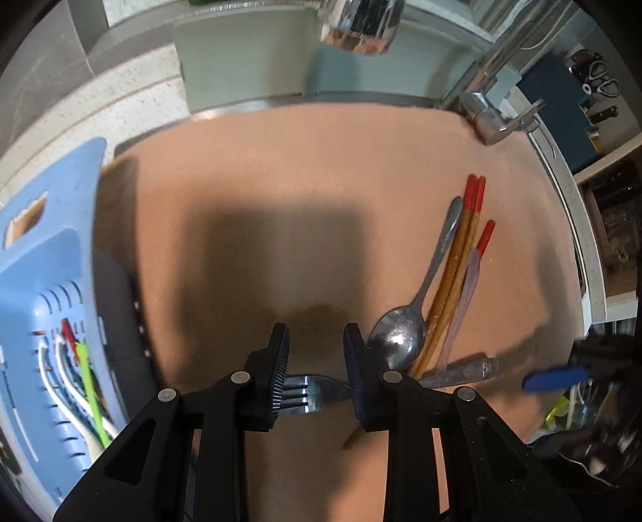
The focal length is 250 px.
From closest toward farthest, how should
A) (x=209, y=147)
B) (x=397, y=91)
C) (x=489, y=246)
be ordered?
1. (x=209, y=147)
2. (x=489, y=246)
3. (x=397, y=91)

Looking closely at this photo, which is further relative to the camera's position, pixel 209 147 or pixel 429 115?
pixel 429 115

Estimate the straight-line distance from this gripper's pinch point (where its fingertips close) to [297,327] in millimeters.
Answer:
20

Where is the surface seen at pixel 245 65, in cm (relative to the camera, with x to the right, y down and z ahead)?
(-6.8, -19.0, 16.8)

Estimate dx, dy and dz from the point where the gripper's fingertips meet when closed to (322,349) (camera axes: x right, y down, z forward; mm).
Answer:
(4, 16, 15)

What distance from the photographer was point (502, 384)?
6.40 inches

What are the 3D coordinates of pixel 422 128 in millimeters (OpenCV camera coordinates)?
(105, -137, 201)

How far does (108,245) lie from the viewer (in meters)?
0.146

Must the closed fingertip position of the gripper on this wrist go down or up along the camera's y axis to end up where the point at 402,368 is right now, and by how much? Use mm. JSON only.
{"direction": "down", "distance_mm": 33}

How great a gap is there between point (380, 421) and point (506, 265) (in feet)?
0.690

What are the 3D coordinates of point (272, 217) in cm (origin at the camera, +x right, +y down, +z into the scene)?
(-2.9, -3.2, 15.8)

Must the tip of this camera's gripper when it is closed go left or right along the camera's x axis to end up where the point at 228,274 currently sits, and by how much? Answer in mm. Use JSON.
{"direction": "left", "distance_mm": 55}

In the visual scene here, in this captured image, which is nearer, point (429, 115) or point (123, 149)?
point (123, 149)

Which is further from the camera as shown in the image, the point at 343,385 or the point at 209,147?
the point at 209,147

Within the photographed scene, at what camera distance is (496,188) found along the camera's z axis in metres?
0.206

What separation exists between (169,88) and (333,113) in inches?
8.19

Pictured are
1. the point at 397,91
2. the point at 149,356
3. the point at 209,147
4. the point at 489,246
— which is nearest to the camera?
the point at 149,356

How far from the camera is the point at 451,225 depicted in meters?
0.177

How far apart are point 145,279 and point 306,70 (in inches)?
9.57

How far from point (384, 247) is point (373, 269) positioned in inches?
0.71

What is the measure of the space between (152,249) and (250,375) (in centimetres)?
12.0

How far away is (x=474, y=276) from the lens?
16.7 cm

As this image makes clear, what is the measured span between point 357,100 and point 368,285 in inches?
8.57

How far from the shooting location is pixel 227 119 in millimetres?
171

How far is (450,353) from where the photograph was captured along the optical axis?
15.8 centimetres

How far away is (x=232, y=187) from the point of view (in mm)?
158

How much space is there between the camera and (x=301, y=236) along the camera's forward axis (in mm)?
158
